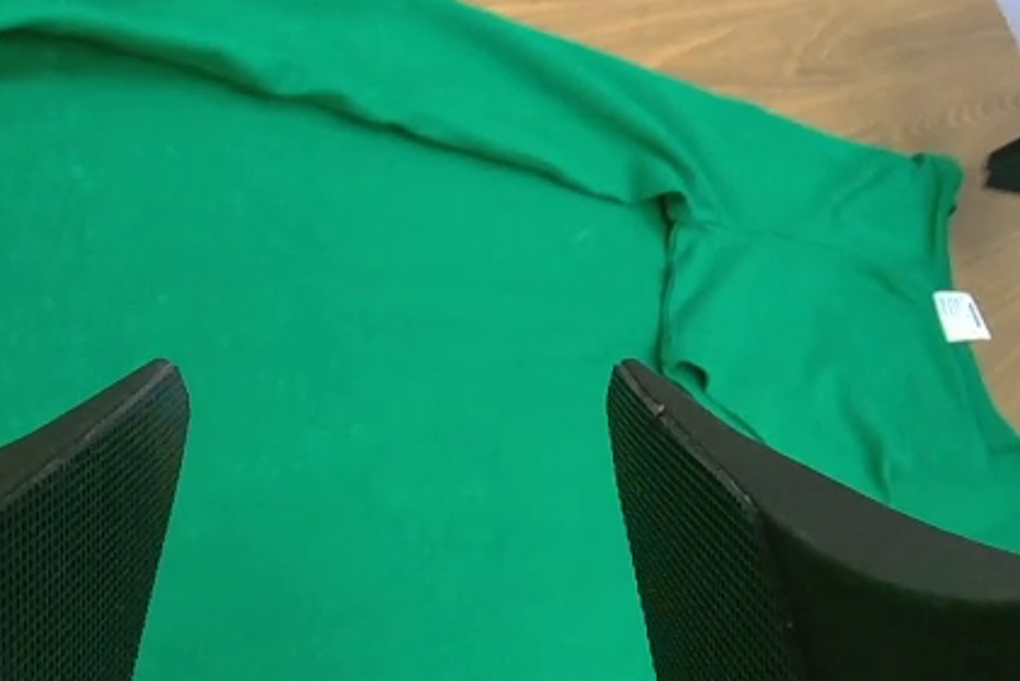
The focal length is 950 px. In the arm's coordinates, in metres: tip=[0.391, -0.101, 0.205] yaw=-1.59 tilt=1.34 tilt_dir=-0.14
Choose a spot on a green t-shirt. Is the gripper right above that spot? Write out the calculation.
Green t-shirt: at (110, 141)
Where the gripper would land: (122, 529)
Gap right in the image ≈ -0.024 m
Gap up in the image ≈ 0.135 m
Image right, in the arm's axes = (cos(yaw), sin(yaw)) = (cos(-1.59), sin(-1.59)) = (-0.019, -1.000)
Image up, in the arm's axes = (-sin(yaw), cos(yaw)) = (1.000, -0.019)
Move = gap right · image right + gap up · image up = -0.024 · (-0.019, -1.000) + 0.135 · (1.000, -0.019) = (0.135, 0.021) m
Target = tip + move = (0.391, -0.101) + (0.135, 0.021) = (0.526, -0.080) m
Distance to move = √(0.135² + 0.021²) = 0.137 m
Lined up (within 0.02 m)? 0.137 ≥ 0.02, so no
